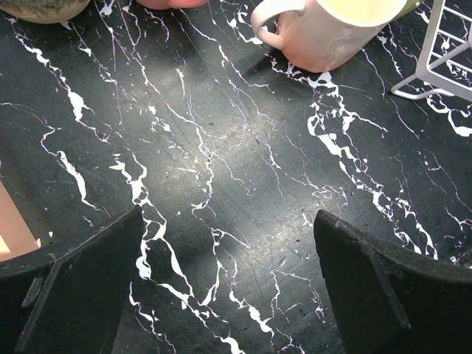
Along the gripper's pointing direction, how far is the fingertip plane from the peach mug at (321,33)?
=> About 16.2 centimetres
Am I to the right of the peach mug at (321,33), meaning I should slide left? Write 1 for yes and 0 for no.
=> 0
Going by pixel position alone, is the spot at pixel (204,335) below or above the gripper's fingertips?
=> Below
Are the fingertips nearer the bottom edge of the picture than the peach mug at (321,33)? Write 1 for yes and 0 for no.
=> 1
